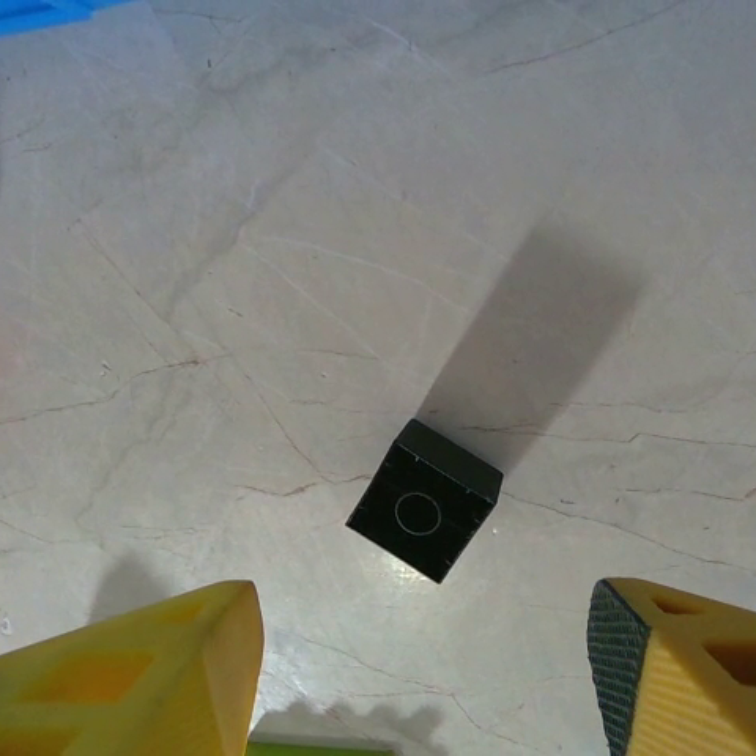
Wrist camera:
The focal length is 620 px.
<question>camera to the small black brick near (424, 500) distance pls
A) 24.9 cm
B) 16.9 cm</question>
<answer>B</answer>
<question>Is my end effector aligned on the small black brick near (424, 500) inside 2 cm?
A) Yes
B) No</question>
<answer>B</answer>
